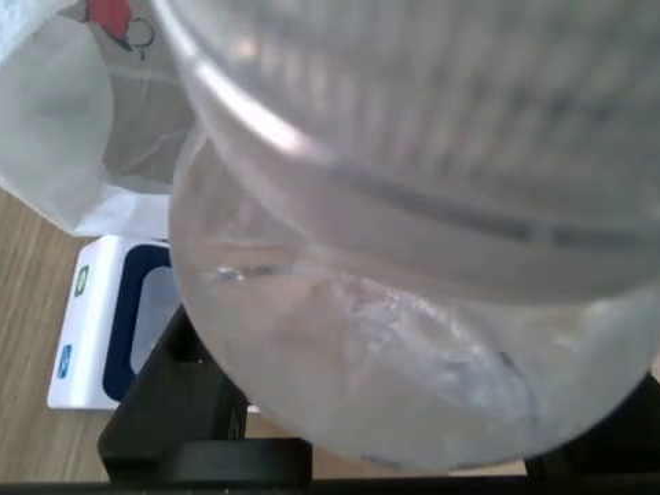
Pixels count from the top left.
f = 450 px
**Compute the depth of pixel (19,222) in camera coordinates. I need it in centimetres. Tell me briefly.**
Estimated at 25.0 centimetres.

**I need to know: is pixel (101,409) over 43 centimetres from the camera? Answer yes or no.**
No

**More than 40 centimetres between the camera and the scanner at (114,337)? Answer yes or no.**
No

